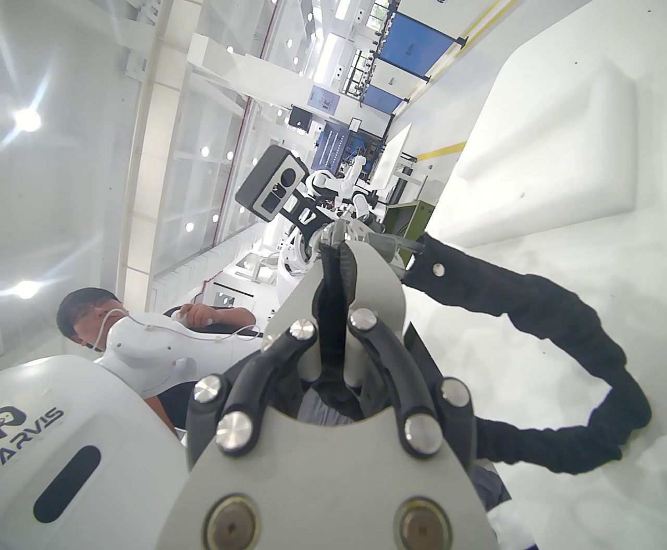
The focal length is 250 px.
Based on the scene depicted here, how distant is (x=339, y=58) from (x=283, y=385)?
24.057ft

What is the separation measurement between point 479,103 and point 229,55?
415.6cm

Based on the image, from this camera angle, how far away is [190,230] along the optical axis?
5.38 m

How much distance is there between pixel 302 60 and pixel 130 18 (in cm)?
357.2

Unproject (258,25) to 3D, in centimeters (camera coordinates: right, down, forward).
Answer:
(-149.2, -486.4, 475.9)

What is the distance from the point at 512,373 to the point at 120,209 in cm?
541.5

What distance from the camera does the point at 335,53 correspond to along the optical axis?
5573mm

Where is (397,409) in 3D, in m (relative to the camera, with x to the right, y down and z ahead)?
(0.017, 0.037, 0.063)

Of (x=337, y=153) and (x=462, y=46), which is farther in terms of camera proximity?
(x=337, y=153)

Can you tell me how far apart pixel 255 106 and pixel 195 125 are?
5.524 ft

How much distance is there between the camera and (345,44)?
546.9 centimetres

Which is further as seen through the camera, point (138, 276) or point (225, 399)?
point (138, 276)

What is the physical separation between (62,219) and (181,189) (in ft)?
6.32

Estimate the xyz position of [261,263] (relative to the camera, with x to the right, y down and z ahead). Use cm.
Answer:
(-167.8, -3.3, 596.3)

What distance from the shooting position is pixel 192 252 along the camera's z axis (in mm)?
5691

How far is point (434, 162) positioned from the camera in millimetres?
2894

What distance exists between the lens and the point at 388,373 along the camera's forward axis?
0.07 metres

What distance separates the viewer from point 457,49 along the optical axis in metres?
3.36

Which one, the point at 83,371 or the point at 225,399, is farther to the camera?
the point at 83,371

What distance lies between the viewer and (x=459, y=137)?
2.49 meters

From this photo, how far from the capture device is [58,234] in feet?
10.51

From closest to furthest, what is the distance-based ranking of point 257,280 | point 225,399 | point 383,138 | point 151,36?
point 225,399 → point 151,36 → point 383,138 → point 257,280

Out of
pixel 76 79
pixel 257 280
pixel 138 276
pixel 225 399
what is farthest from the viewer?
pixel 257 280
